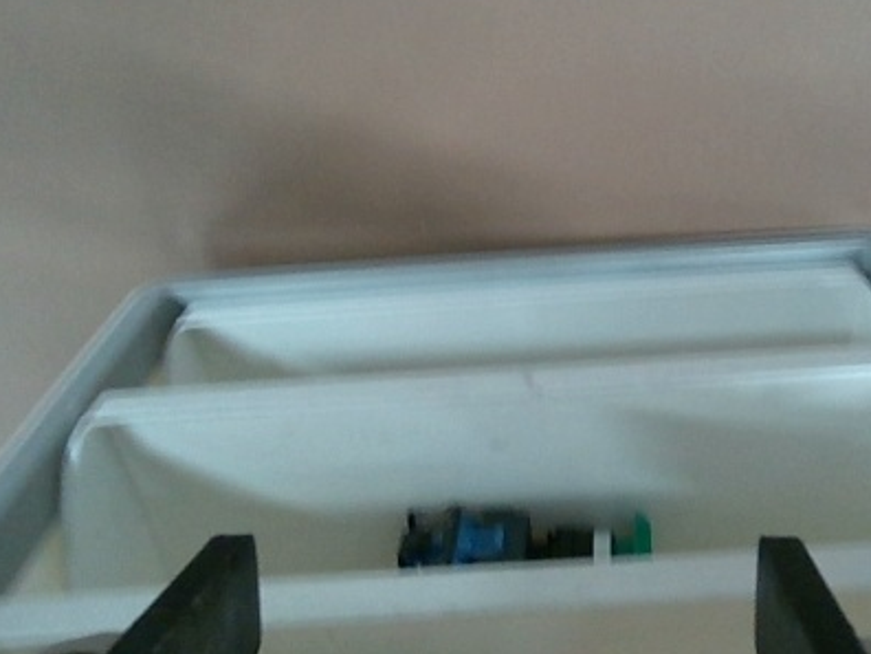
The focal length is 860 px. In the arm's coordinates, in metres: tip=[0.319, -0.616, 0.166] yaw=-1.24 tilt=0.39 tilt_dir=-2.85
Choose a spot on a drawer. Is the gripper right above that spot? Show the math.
Drawer: pixel (511, 463)
Spot straight below the gripper: (537, 217)
Offset right in the image ≈ -0.006 m
Offset up in the image ≈ -0.041 m
Image right, in the arm's axes = (cos(yaw), sin(yaw)) = (cos(-1.24), sin(-1.24)) = (0.325, -0.946)
Image up, in the arm's axes = (-sin(yaw), cos(yaw)) = (0.946, 0.325)
Move = offset right × image right + offset up × image up = -0.006 × (0.325, -0.946) + (-0.041) × (0.946, 0.325) = (-0.041, -0.008) m
Goal = tip + move = (0.319, -0.616) + (-0.041, -0.008) = (0.278, -0.624) m
Distance to move = √((-0.041)² + (-0.008)²) = 0.042 m
Lined up (within 0.02 m)? 0.042 ≥ 0.02, so no
